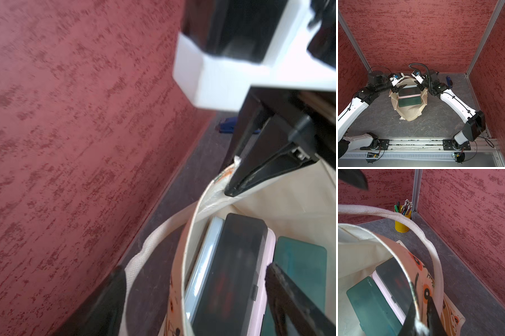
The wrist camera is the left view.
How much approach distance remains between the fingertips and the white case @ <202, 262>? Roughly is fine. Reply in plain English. Something like 15 centimeters.
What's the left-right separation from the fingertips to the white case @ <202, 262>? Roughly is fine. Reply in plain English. Should be 1 centimeter right.
